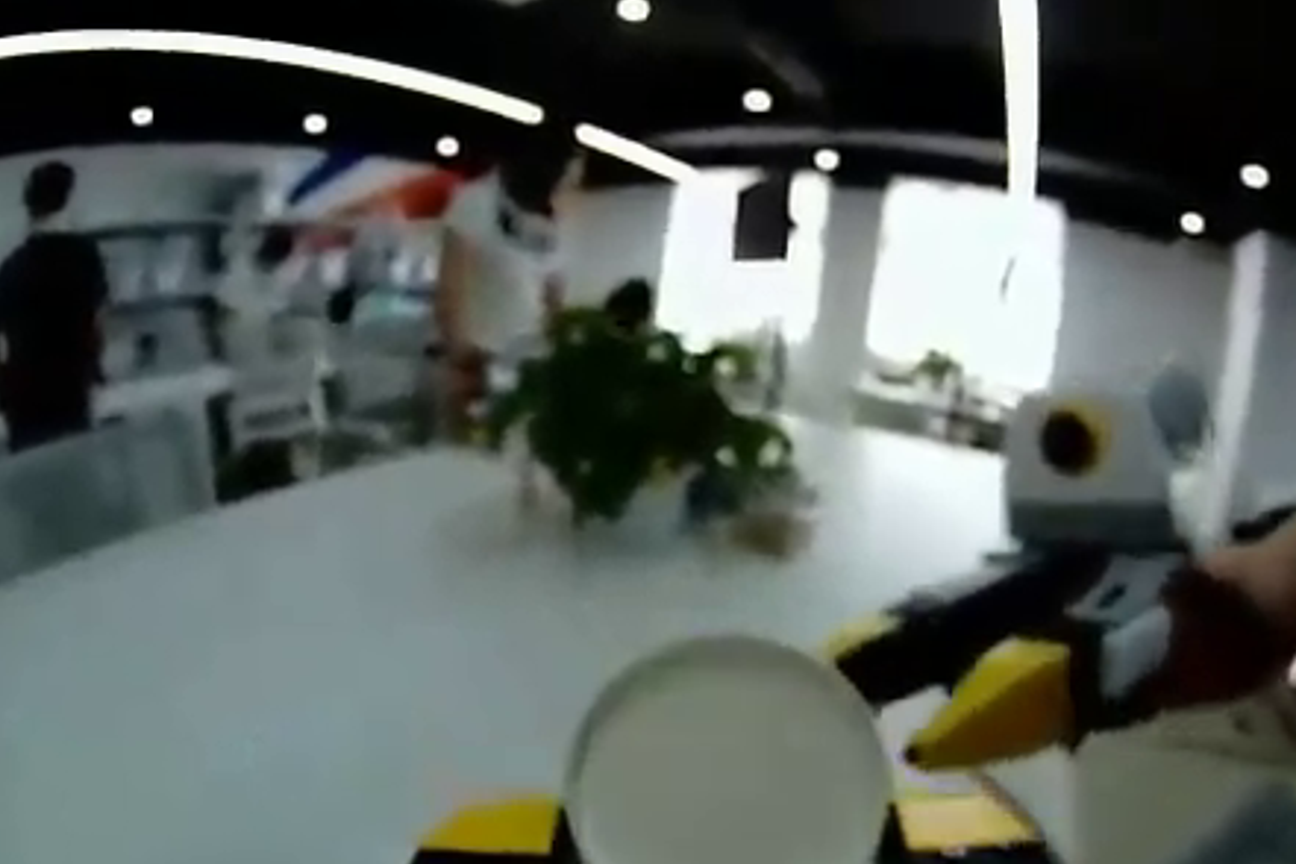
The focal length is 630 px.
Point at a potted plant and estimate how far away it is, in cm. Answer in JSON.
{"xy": [624, 409], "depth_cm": 71.1}
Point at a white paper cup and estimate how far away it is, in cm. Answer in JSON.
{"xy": [727, 768], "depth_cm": 10.2}
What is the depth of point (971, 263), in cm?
457.6
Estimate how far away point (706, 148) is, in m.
5.029
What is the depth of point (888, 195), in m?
4.753
